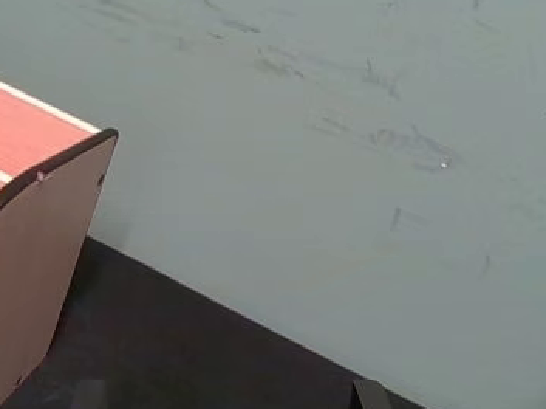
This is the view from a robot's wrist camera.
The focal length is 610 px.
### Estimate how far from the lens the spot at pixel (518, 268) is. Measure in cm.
I'd estimate 39.9 cm.

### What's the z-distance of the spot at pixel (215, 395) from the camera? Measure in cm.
35.0 cm or so.

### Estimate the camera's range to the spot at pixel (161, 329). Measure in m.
Its depth is about 0.381 m.

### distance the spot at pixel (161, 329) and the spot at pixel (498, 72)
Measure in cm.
It comes to 25.1 cm.

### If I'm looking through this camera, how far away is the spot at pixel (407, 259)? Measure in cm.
Depth: 41.1 cm.

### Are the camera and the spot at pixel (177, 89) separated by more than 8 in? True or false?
true

